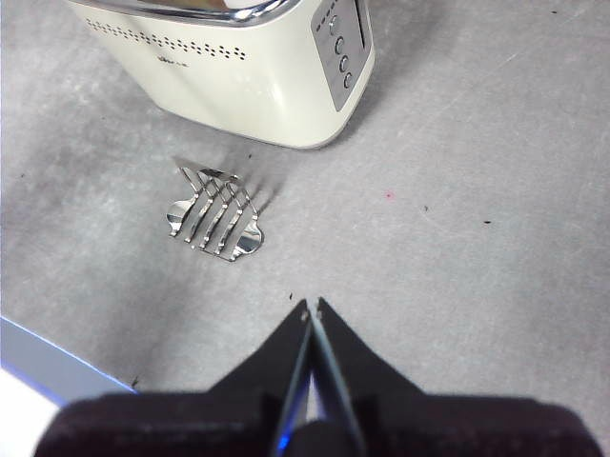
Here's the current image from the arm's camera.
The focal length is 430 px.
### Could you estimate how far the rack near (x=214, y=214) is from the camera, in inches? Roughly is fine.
About 17 in from the camera.

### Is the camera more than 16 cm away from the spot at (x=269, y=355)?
No.

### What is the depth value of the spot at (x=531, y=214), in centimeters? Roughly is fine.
The camera is 37 cm from the spot at (x=531, y=214).

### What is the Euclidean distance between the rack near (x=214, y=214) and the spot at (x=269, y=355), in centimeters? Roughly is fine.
roughly 36 cm

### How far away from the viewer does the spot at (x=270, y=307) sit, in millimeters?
391 mm.

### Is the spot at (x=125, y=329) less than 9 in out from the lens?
No.

